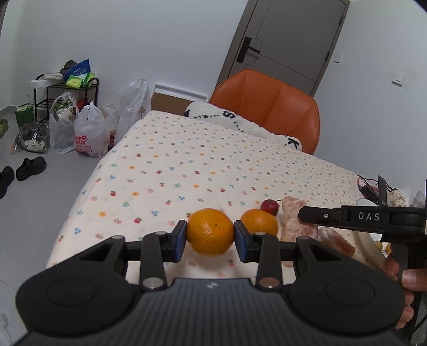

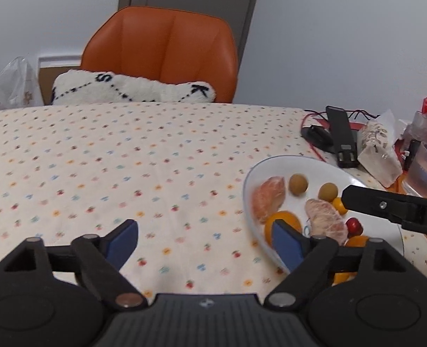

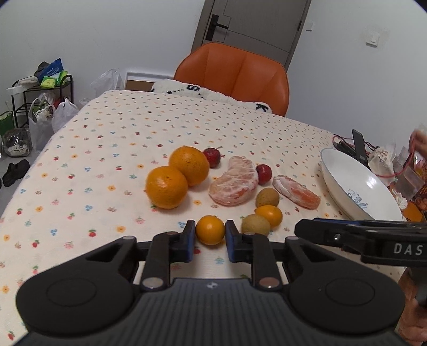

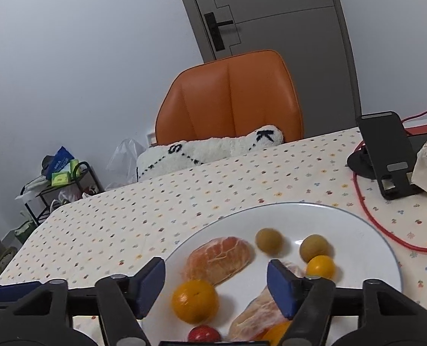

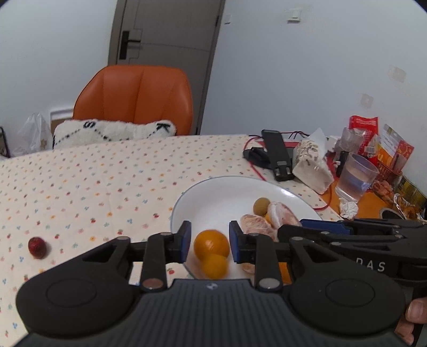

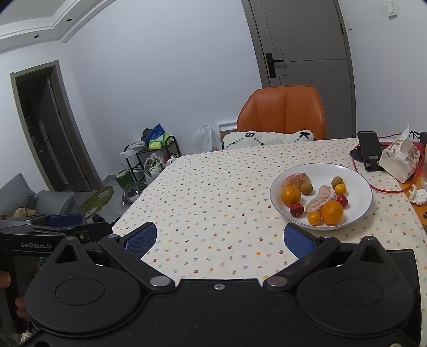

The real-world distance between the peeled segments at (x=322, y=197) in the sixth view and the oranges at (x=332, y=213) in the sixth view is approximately 64 mm.
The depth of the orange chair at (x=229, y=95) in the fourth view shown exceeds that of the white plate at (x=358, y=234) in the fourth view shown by 604 mm.
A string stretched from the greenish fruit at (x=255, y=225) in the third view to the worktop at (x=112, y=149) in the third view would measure 193 mm.
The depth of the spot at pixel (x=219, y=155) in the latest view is 697 mm.
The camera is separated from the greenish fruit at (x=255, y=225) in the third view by 170 mm.
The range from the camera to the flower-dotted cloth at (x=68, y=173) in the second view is 277 mm.
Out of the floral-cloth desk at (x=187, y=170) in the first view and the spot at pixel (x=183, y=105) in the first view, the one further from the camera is the spot at pixel (x=183, y=105) in the first view.
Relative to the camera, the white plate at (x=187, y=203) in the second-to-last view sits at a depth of 241 mm.
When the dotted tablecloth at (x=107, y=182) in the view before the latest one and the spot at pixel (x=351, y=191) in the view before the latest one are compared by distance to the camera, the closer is the dotted tablecloth at (x=107, y=182) in the view before the latest one.
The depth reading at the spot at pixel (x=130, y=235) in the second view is 131 mm.
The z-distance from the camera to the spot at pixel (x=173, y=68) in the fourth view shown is 1618 mm.
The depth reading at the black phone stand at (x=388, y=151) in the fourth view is 302 mm.
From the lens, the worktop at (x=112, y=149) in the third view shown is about 230 mm away.
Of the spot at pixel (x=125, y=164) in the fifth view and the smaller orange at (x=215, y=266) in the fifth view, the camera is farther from the spot at pixel (x=125, y=164) in the fifth view.
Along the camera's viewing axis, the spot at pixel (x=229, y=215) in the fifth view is 273 mm out.
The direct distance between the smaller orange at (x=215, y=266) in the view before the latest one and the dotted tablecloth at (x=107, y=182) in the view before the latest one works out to 228 mm.
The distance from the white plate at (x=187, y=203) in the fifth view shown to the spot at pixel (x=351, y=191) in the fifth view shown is 374 mm.
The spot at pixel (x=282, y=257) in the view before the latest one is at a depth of 92 mm.
